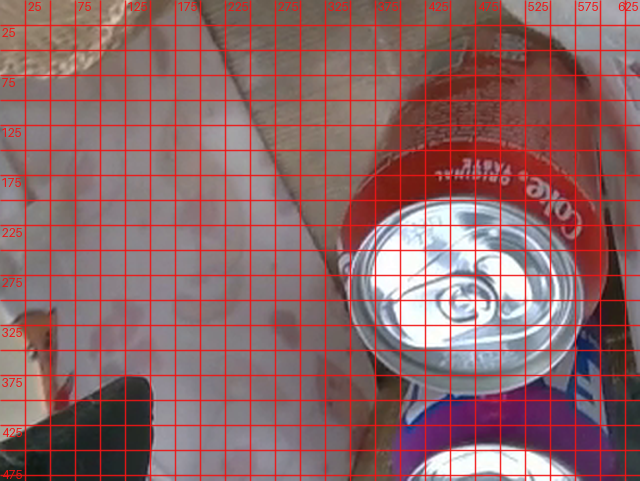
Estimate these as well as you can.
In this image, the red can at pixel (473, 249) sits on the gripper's right.
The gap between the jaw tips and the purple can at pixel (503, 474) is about 7 cm.
